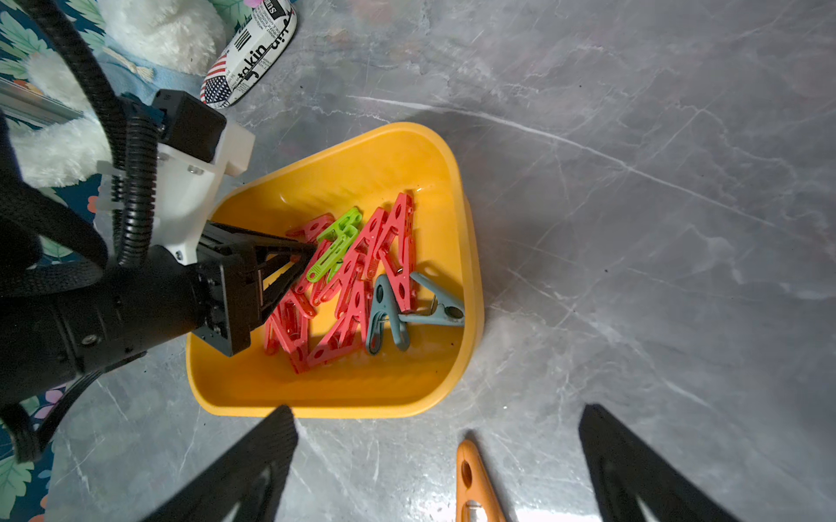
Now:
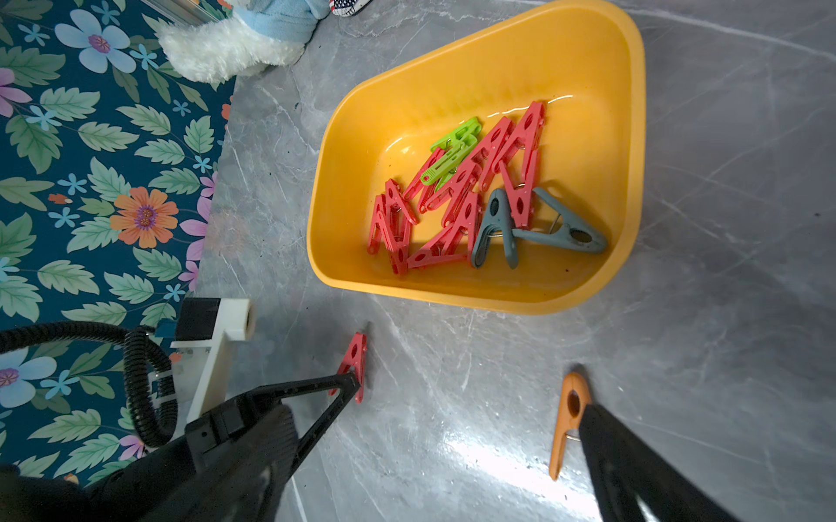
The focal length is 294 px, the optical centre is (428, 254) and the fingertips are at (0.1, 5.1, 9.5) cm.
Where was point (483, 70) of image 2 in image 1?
[349, 171]
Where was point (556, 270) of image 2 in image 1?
[444, 344]
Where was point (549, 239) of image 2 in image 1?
[429, 319]
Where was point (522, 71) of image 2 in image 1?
[384, 169]
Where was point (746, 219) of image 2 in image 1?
[565, 279]
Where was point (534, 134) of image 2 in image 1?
[405, 222]
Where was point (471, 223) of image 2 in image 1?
[361, 311]
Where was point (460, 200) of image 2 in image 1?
[349, 290]
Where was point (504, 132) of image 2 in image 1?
[380, 221]
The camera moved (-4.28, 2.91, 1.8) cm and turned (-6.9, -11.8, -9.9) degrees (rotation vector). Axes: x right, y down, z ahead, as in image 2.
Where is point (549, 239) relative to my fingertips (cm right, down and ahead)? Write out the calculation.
Same point in image 1: (429, 319)
Lens distortion: small
With the camera's turn undone = (429, 319) rotated by (6.9, 11.8, 9.9) degrees = (481, 288)
Shift in x = 481 − 549 = -68 px
Pixels from centre = 481 − 428 = 53 px
Depth = (focal length × move right − pixels from centre × move ahead) ÷ shift = (294 × (-4.28) − 53 × 1.8) ÷ (-68) = (-1258.32 − 95.4) ÷ (-68) = -1353.72 ÷ (-68) = 19.9 cm
Right of the camera = (x − centre x) × depth ÷ focal length = (549 − 428) × 19.9 ÷ 294 = 8.2 cm
Down from the camera = (y − centre y) × depth ÷ focal length = (239 − 254) × 19.9 ÷ 294 = -1.0 cm
Offset = (right, down, depth) − fingertips = (8.2, -1.0, 19.9) − (0.1, 5.1, 9.5) = (8.1, -6.1, 10.4) cm
Is that point where the fingertips would close? no
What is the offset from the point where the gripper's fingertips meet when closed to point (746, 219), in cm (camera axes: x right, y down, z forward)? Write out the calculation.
Same point in image 1: (565, 279)
Lens distortion: small
With the camera's turn undone = (565, 279) rotated by (6.9, 11.8, 9.9) degrees = (642, 276)
Shift in x = 642 − 746 = -104 px
Pixels from centre = 642 − 428 = 214 px
Depth = (focal length × move right − pixels from centre × move ahead) ÷ shift = (294 × (-4.28) − 214 × 1.8) ÷ (-104) = (-1258.32 − 385.2) ÷ (-104) = -1643.52 ÷ (-104) = 15.8 cm
Right of the camera = (x − centre x) × depth ÷ focal length = (746 − 428) × 15.8 ÷ 294 = 17.1 cm
Down from the camera = (y − centre y) × depth ÷ focal length = (219 − 254) × 15.8 ÷ 294 = -1.9 cm
Offset = (right, down, depth) − fingertips = (17.1, -1.9, 15.8) − (0.1, 5.1, 9.5) = (17.0, -7.0, 6.3) cm
Is that point where the fingertips would close? no
